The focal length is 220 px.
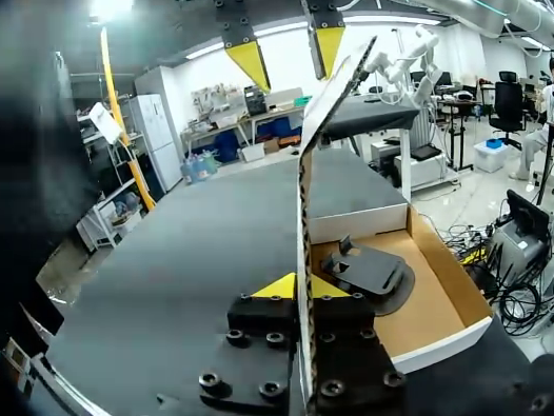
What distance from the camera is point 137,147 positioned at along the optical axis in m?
3.404

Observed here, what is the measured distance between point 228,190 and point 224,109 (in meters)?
4.527

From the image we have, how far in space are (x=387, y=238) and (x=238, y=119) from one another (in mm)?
4472

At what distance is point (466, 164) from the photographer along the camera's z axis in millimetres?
1763

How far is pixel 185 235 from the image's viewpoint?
17.14 inches

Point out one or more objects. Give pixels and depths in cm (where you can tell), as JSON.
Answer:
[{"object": "stand", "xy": [370, 271], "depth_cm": 20.3}, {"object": "lid", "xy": [328, 116]}]

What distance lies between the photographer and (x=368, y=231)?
0.910ft

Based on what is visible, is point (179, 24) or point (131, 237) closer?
point (131, 237)

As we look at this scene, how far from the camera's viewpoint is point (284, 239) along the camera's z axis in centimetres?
33.2

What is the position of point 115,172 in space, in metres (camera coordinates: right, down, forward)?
(-2.459, -0.480, 2.676)

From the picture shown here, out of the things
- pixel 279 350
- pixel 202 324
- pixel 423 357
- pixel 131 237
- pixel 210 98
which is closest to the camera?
pixel 279 350

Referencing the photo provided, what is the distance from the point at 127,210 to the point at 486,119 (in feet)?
23.505

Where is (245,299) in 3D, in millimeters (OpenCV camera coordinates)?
(-14, 38, 87)

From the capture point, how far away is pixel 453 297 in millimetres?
141

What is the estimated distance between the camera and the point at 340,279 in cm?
21.0

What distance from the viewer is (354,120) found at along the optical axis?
1.173 meters

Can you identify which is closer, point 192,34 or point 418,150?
point 418,150

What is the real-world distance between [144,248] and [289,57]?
478.9cm
